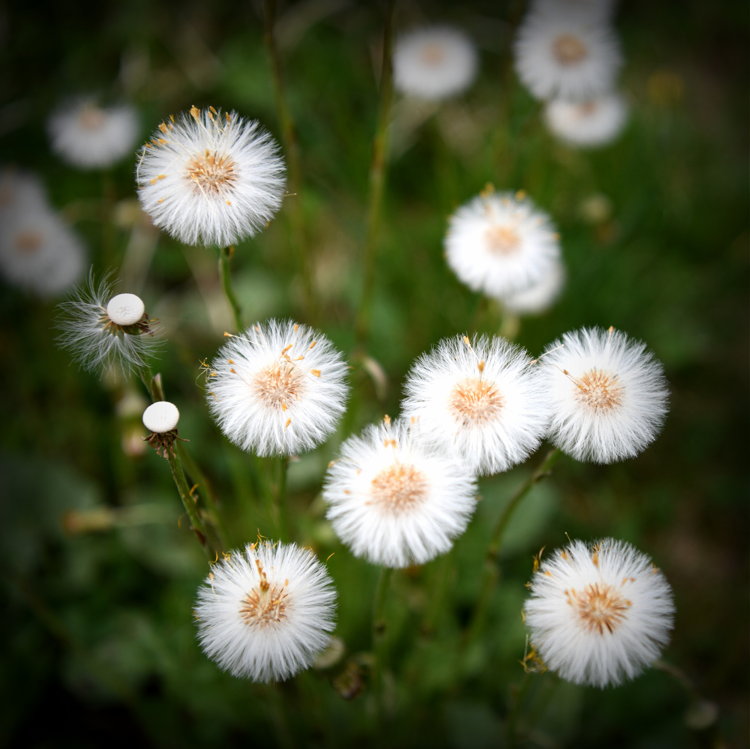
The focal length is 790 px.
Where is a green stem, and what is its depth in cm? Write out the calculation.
Pixel: (498, 540)
Edges: (463, 645), (553, 447)
Size in pixels = √((553 - 463)² + (645 - 447)²) = 217 px
Physical size ≈ 6.2 cm
Depth = focal length · physical size / size in pixels = 790 · 6.2 / 217 = 22.6 cm
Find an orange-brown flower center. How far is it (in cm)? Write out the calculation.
Pixel: (598, 606)
Edges: (565, 594), (625, 617)
Size in pixels = √((625 - 565)² + (617 - 594)²) = 64 px
Physical size ≈ 1.5 cm
Depth = focal length · physical size / size in pixels = 790 · 1.5 / 64 = 18.5 cm
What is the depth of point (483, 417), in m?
0.19
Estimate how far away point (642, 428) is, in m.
0.19
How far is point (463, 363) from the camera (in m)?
0.20
